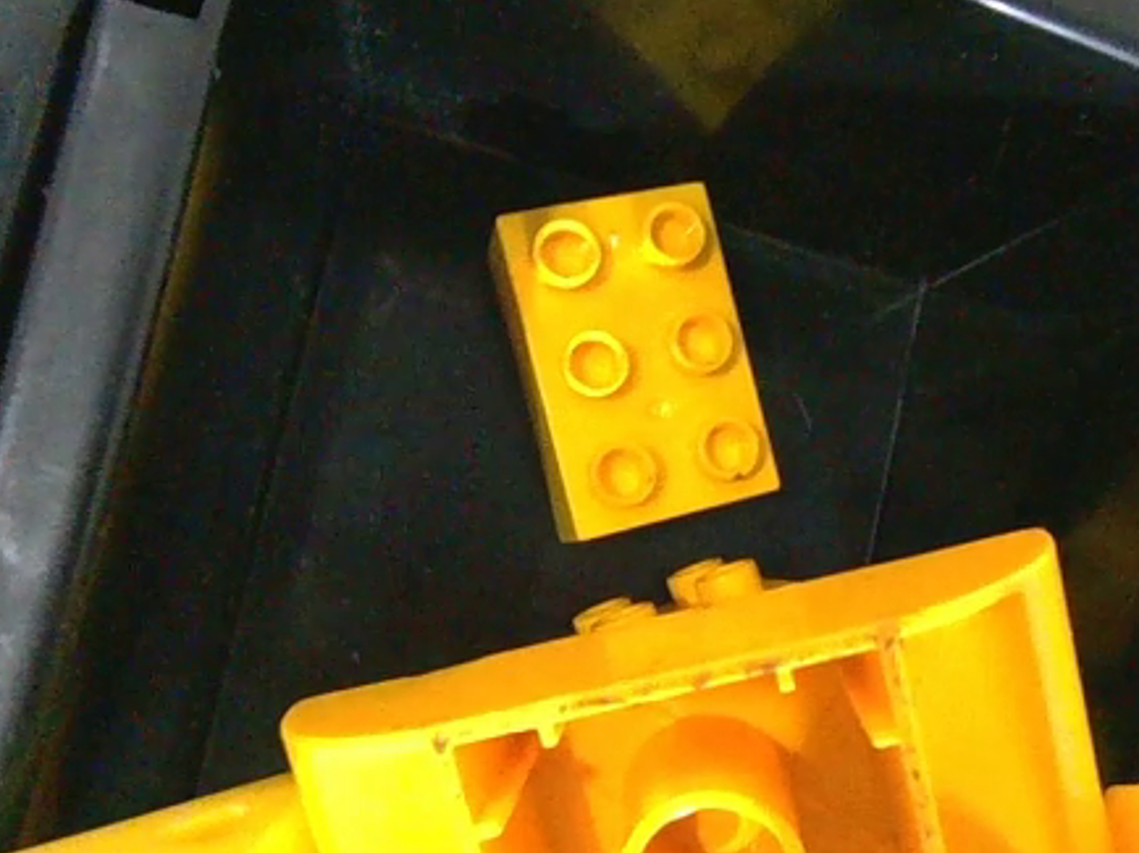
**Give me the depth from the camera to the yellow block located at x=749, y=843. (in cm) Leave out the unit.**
9.0

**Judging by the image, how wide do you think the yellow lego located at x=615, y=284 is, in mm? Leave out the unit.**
31

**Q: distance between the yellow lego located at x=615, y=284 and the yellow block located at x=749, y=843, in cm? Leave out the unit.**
8.6

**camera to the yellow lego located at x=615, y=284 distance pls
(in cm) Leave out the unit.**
14.7

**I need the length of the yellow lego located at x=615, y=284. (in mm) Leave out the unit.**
46

